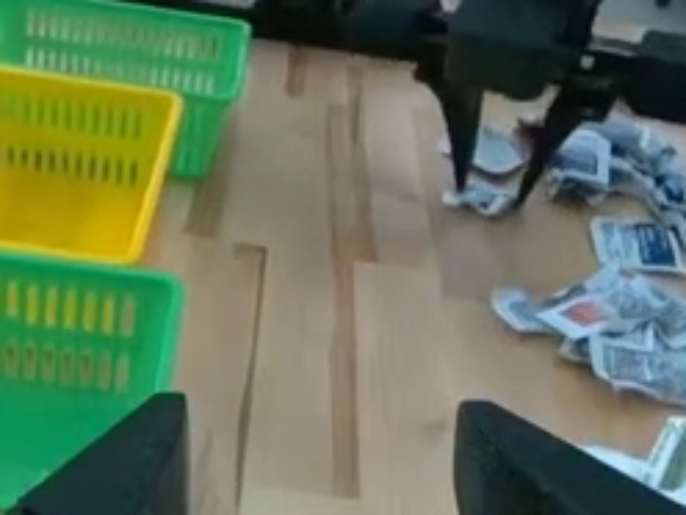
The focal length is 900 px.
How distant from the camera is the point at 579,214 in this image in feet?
1.78

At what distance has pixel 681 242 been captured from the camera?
1.745ft

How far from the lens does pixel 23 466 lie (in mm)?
303

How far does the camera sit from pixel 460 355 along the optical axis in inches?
16.13

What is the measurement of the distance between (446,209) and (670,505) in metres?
0.44

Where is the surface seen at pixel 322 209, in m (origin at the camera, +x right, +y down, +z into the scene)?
(-0.013, -0.026, 0.490)

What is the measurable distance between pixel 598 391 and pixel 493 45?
0.527ft

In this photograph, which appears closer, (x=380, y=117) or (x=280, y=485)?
(x=280, y=485)

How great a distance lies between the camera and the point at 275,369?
377 millimetres

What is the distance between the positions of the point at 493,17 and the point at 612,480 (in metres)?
0.36

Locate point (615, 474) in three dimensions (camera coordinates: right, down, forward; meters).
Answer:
(0.025, 0.020, 0.086)

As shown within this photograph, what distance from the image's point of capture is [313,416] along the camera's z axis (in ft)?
1.18

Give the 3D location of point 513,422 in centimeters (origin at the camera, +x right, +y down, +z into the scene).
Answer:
(1.8, 1.8, 9.9)

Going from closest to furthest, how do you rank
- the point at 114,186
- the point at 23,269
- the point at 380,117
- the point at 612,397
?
1. the point at 23,269
2. the point at 612,397
3. the point at 114,186
4. the point at 380,117

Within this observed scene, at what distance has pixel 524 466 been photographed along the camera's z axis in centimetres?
8.8

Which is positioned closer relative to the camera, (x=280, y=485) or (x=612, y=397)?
(x=280, y=485)

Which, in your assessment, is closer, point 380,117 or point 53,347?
point 53,347

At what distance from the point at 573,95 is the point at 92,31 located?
0.929ft

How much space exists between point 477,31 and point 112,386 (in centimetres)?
22.4

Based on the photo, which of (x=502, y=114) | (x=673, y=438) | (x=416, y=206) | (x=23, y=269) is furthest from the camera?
(x=502, y=114)

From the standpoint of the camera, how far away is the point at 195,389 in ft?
1.17

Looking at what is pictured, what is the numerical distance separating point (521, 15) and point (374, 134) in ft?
0.58

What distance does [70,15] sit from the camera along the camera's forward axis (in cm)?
53.5
